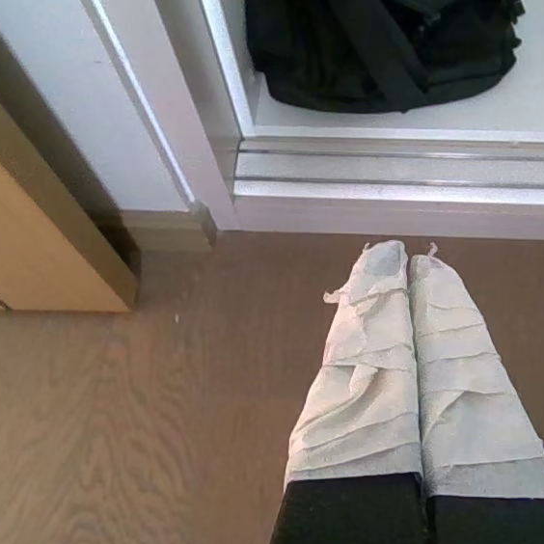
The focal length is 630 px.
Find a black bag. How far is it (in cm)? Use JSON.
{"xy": [381, 13], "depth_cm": 70.6}
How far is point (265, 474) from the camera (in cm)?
70.0
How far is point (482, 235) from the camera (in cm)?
81.7
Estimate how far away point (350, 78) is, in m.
0.723
